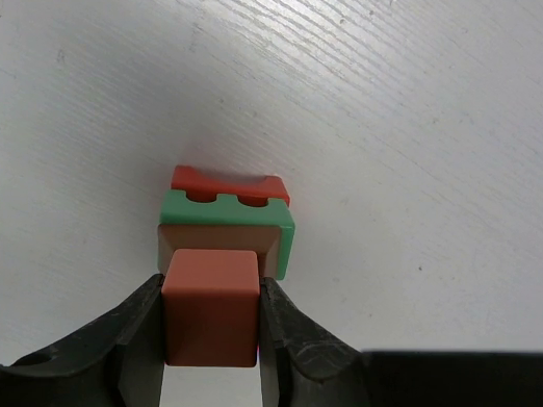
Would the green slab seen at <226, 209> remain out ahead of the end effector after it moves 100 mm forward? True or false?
False.

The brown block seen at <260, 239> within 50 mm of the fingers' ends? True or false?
True.

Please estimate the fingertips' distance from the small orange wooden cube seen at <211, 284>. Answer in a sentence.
Measured at the fingertips, my distance to the small orange wooden cube seen at <211, 284> is 21 mm.

